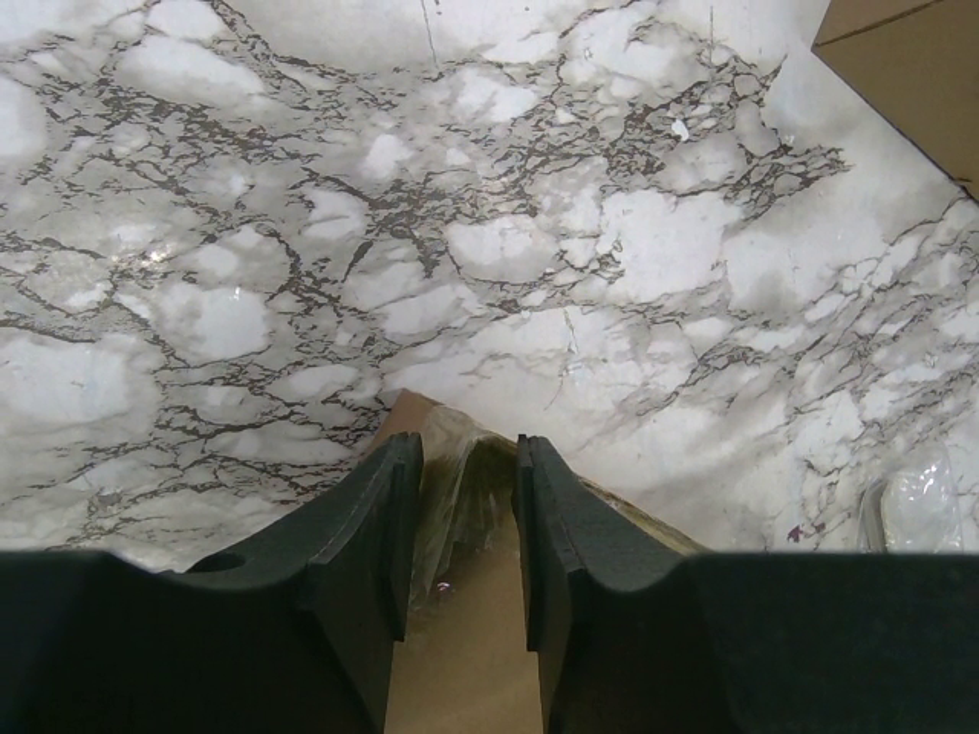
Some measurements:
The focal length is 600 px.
[request] Which way must you shift to be aligned with the cardboard box at pixel (906, 54): left or right?
[reply] Right.
[request] how far till the fingertips are even with the cardboard box at pixel (906, 54)
Give it in inches.
[reply] 5.9 inches.
